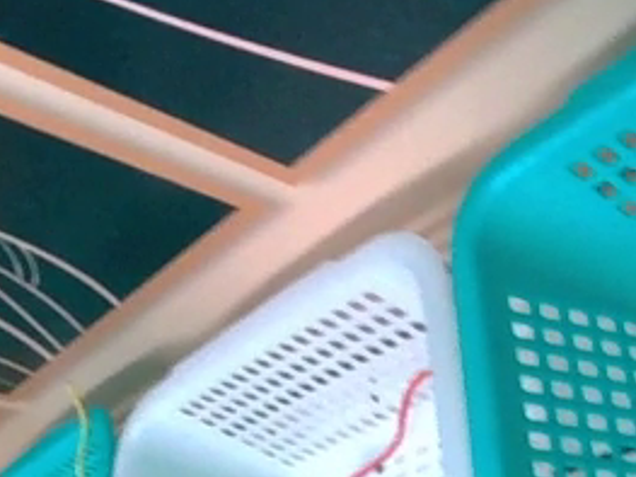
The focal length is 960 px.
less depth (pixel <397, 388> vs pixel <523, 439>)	pixel <523, 439>
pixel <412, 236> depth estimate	38.6cm
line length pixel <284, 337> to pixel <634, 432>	17.1cm
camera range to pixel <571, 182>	35.1cm
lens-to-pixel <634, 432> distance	34.9cm
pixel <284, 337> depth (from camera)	45.4cm
